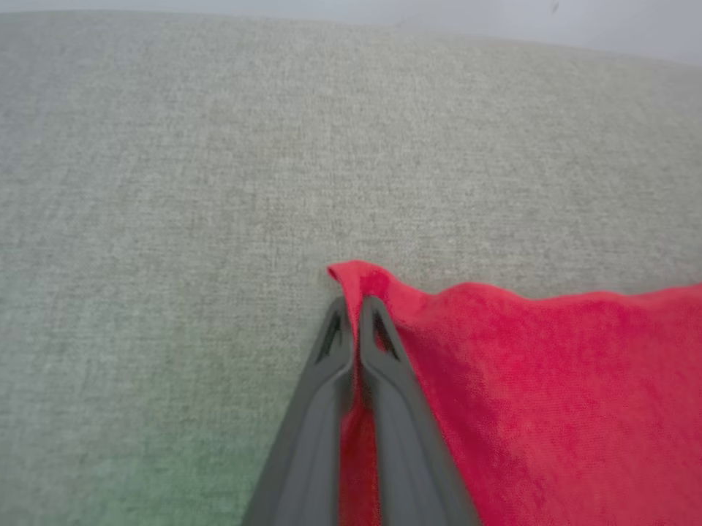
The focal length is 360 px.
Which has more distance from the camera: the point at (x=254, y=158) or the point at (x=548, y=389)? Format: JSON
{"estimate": "point at (x=254, y=158)"}
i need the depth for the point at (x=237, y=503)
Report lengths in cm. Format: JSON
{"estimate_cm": 7.7}
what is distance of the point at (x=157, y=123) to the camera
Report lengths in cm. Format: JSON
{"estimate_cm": 13.2}
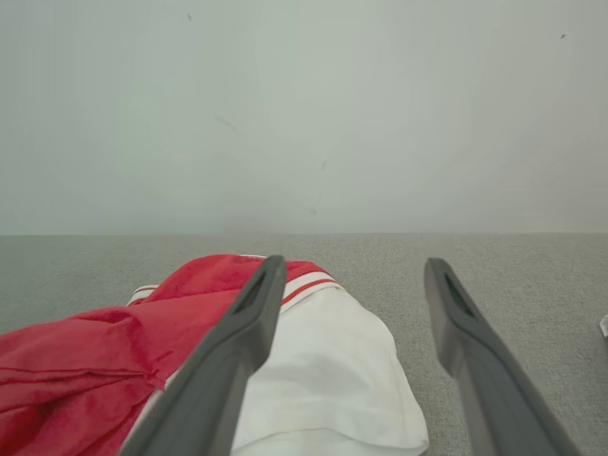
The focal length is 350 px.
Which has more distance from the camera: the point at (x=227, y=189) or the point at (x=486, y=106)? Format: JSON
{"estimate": "point at (x=227, y=189)"}
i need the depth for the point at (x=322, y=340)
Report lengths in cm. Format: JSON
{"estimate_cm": 20.2}
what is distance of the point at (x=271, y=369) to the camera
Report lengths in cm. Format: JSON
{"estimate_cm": 20.0}
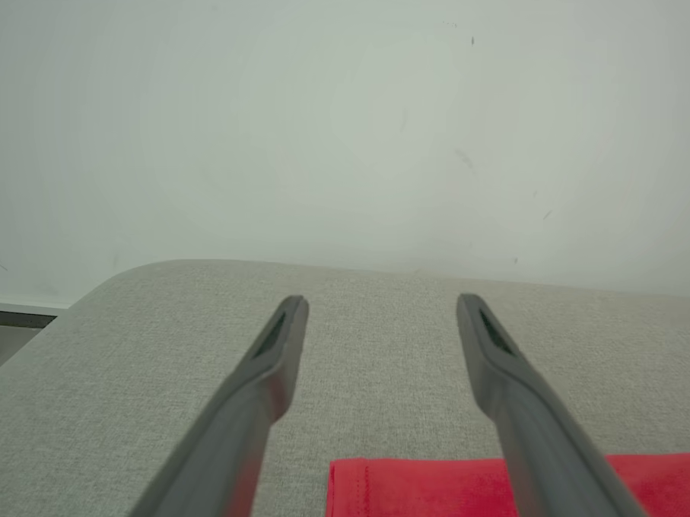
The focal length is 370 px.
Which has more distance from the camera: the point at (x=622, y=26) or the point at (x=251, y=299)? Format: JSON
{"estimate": "point at (x=622, y=26)"}
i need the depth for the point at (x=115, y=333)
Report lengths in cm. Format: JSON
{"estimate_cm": 32.3}
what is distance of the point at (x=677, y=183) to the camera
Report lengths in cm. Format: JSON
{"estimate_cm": 56.6}
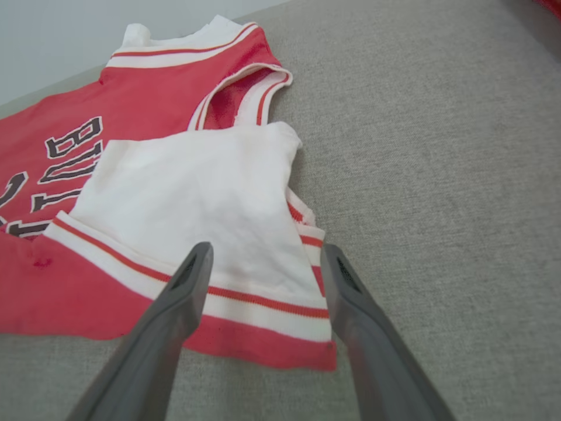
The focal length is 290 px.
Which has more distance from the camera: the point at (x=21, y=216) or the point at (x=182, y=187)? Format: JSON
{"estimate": "point at (x=21, y=216)"}
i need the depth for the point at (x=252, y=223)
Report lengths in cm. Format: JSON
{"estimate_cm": 12.2}
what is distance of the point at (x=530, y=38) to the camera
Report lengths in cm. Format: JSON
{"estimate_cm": 18.1}
